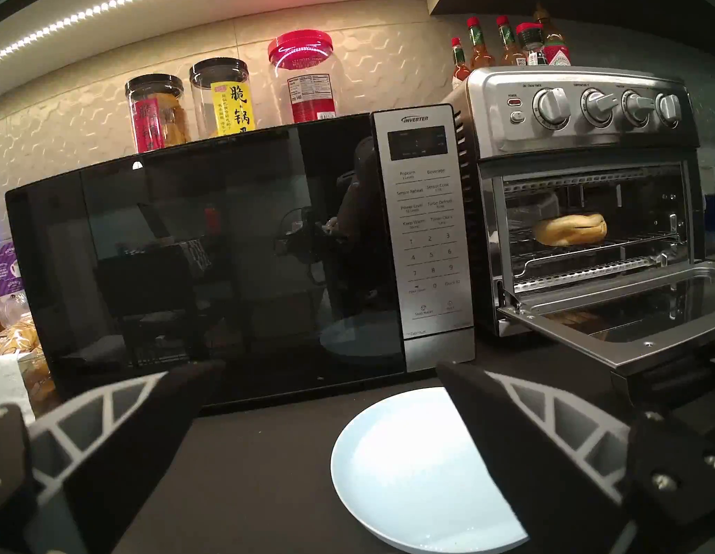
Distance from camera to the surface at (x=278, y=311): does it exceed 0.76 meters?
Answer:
No
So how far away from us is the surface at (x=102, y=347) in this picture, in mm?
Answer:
341 millimeters
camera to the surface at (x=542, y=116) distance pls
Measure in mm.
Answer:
368 millimeters
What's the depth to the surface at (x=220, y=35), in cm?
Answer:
64.1 centimeters
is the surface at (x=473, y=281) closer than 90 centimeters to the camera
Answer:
Yes
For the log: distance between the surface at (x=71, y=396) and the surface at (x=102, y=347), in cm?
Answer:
8.6 centimeters
